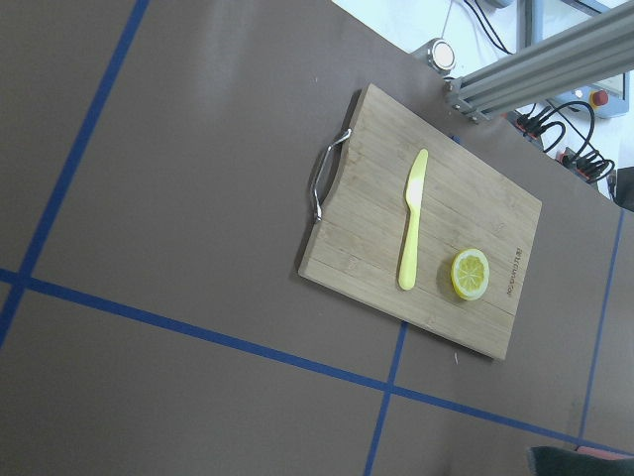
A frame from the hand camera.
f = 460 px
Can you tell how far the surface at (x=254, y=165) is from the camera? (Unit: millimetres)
483 mm
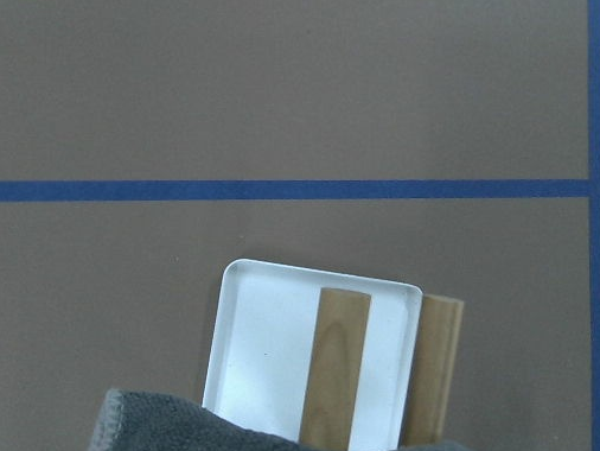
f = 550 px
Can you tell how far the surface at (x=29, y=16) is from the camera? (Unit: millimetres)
275 mm
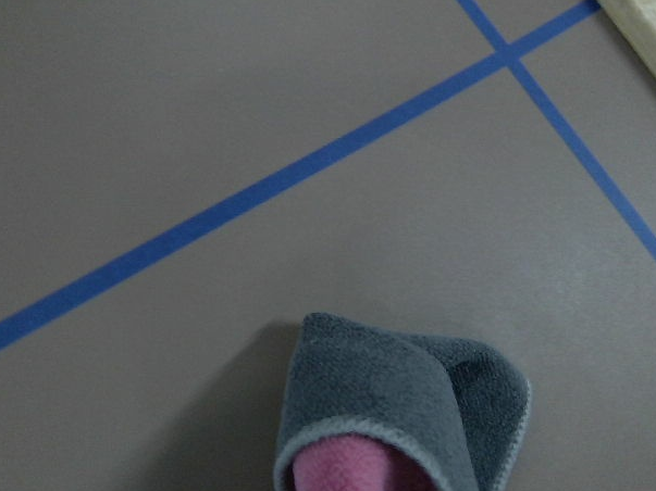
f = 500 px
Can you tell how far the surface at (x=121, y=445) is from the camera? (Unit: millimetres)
194 mm
